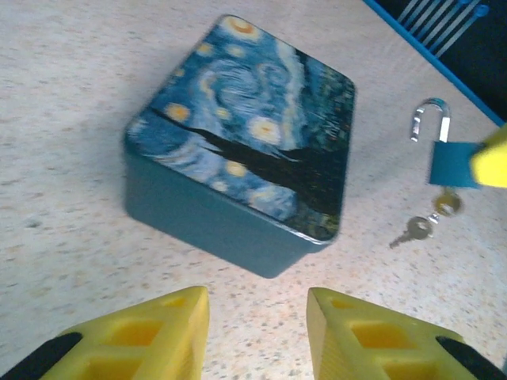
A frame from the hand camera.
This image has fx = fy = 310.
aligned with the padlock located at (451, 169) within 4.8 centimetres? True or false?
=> false
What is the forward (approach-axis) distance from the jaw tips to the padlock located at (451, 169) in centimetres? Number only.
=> 8.3
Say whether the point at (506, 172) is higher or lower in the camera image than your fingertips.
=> higher
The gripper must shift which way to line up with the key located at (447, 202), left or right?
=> right
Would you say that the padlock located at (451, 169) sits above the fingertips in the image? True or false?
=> true
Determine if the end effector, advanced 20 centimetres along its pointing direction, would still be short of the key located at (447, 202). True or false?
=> false
